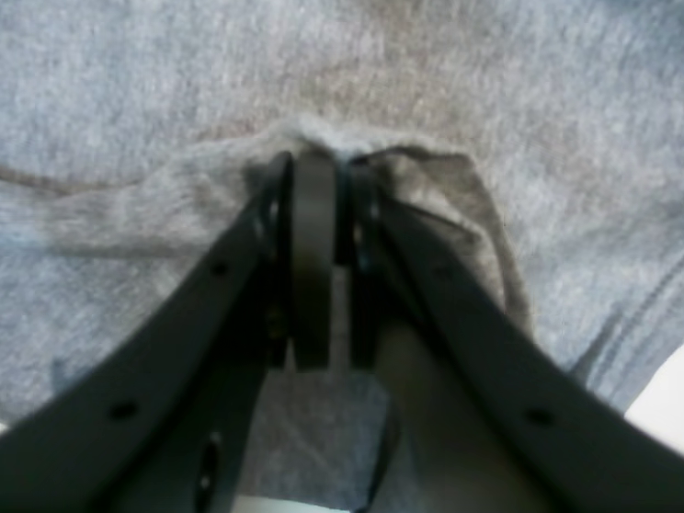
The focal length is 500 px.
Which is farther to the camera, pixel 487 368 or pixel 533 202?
pixel 533 202

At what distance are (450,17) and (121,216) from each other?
105mm

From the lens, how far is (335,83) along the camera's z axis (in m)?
0.133

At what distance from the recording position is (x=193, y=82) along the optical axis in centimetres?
13.3

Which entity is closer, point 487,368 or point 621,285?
point 487,368

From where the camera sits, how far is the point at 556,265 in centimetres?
14.6

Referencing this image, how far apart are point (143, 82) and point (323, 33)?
5.0cm

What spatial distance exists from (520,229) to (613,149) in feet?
0.113

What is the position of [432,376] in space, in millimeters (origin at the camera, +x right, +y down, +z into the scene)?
(13, 17, 72)

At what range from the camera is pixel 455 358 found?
0.067m

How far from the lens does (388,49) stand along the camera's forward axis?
0.134 metres

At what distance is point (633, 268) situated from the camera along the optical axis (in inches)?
5.79

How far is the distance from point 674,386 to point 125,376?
0.626 feet

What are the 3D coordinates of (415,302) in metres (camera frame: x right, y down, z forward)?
(0.011, 0.007, 0.079)

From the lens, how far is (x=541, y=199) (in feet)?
0.463

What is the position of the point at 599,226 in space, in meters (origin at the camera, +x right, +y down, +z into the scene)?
(0.073, -0.009, 0.144)

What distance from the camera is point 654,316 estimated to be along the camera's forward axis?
0.149 metres

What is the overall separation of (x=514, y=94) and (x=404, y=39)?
0.034 m

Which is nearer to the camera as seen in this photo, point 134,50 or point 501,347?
point 501,347

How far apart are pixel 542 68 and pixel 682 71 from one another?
0.038 m

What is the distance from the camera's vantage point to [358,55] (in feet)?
0.436
